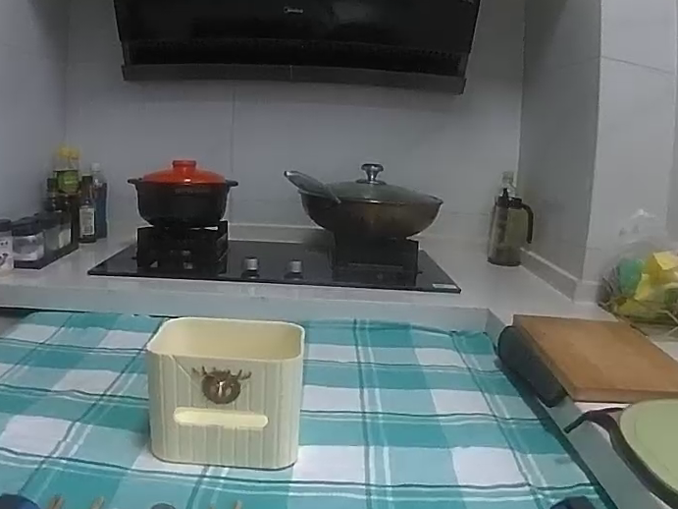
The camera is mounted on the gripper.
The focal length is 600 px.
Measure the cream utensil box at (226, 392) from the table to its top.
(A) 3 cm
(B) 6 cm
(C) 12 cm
C
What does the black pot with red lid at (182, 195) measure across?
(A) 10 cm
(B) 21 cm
B
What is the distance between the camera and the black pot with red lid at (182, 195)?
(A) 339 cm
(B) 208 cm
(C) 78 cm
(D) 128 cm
D
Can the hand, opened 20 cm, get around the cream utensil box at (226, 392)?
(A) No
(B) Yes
B
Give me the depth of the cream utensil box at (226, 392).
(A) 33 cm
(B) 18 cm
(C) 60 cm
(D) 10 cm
C
